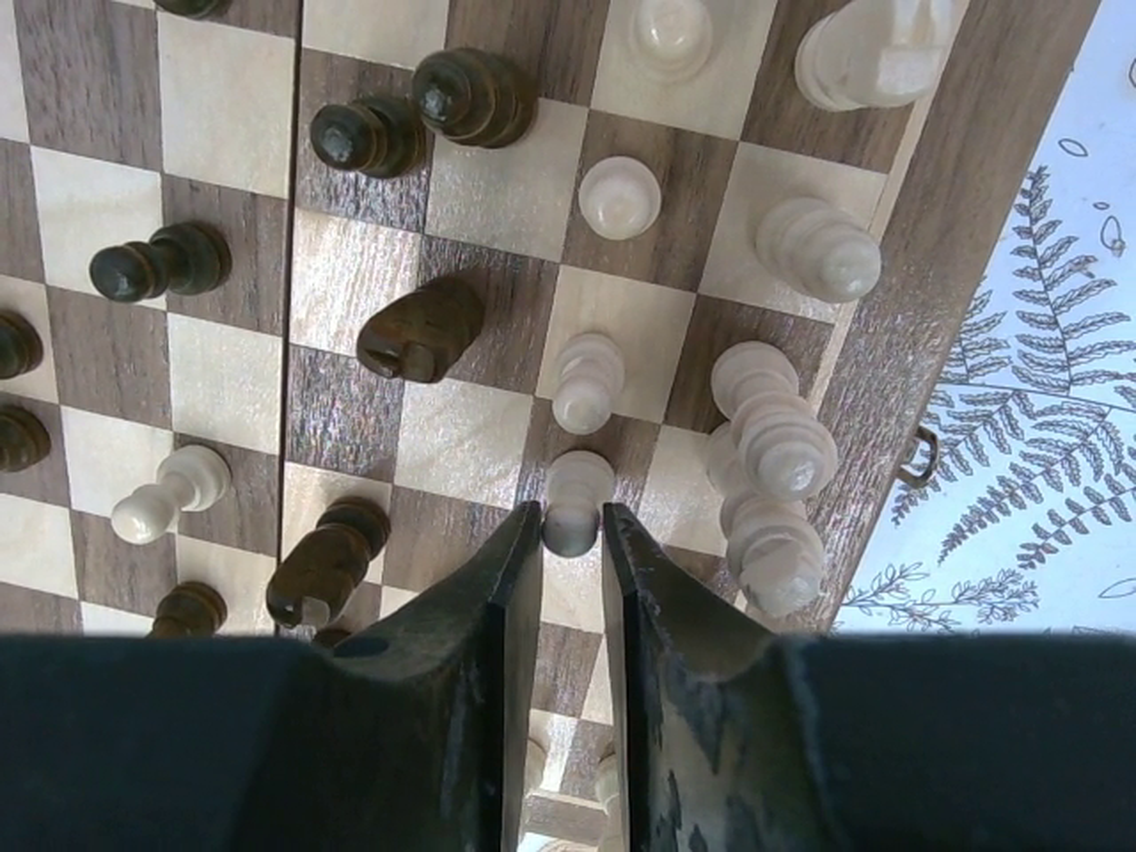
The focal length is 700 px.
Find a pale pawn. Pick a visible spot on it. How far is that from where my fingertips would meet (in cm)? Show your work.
Where the fingertips would meet: pixel (566, 524), depth ≈ 14.9 cm
Pale pawn: pixel (196, 478), depth ≈ 16.6 cm
Forward = object depth - fingertip depth = 16.6 - 14.9 = 1.7 cm
Right of the fingertips ≈ -8.9 cm
Down from the fingertips ≈ -0.9 cm
Distance = √(forward² + right² + down²) = √(1.7² + (-8.9)² + (-0.9)²) = 9.1 cm
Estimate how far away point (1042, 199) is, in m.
0.156
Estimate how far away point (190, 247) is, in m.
0.144
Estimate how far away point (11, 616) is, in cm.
20.2
